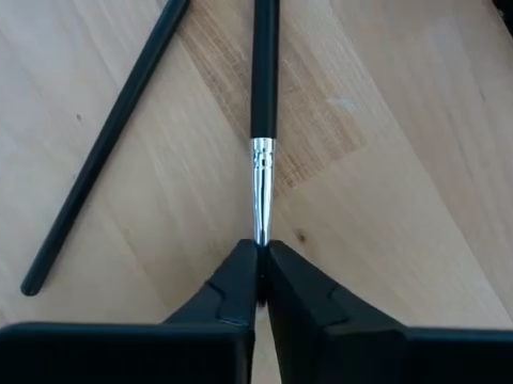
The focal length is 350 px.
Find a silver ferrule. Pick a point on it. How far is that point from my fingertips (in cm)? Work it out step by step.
Where the fingertips would meet: pixel (258, 255), depth ≈ 11.0 cm
Silver ferrule: pixel (262, 144), depth ≈ 8.5 cm
Forward = object depth - fingertip depth = 8.5 - 11.0 = -2.5 cm
Right of the fingertips ≈ -0.1 cm
Down from the fingertips ≈ -3.2 cm
Total distance = √(forward² + right² + down²) = √((-2.5)² + (-0.1)² + (-3.2)²) = 4.1 cm
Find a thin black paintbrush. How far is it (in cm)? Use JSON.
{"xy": [100, 154], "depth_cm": 8.3}
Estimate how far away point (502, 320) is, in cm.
9.2
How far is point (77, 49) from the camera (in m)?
0.081
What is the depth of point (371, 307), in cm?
6.5
